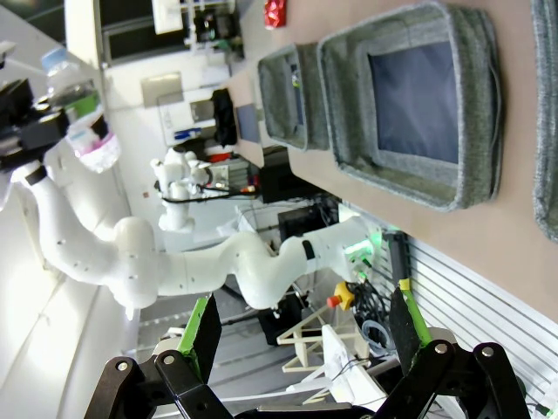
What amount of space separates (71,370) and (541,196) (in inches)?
110.52

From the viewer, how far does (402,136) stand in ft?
1.46

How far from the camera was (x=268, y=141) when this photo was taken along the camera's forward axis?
186.2cm

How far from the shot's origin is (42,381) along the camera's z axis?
146.8cm

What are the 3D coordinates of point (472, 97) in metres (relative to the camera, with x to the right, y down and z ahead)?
(0.182, -0.112, 0.250)

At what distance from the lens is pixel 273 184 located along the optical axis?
6.279 feet

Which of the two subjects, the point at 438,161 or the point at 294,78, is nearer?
the point at 438,161

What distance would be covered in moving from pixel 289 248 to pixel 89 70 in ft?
16.19

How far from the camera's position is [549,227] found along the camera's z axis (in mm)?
182

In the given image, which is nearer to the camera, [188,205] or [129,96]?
[188,205]

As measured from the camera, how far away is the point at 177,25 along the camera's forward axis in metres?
3.90

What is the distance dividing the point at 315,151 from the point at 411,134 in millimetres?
363

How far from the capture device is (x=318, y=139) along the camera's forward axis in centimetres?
60.5

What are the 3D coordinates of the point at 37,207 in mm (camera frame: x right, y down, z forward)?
(-2025, -64, 2094)

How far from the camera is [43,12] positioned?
302.3 centimetres

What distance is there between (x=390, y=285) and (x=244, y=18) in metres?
4.22

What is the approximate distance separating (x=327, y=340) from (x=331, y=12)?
103.5cm

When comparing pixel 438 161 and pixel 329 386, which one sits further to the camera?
pixel 329 386

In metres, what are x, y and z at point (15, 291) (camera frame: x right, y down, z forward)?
(-1.762, 0.510, 1.532)

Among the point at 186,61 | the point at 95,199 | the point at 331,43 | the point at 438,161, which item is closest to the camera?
the point at 438,161

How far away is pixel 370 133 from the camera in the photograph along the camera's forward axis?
520 millimetres

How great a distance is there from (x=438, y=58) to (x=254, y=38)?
396.7 centimetres

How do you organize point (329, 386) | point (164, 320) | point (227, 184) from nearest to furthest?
point (329, 386) < point (227, 184) < point (164, 320)
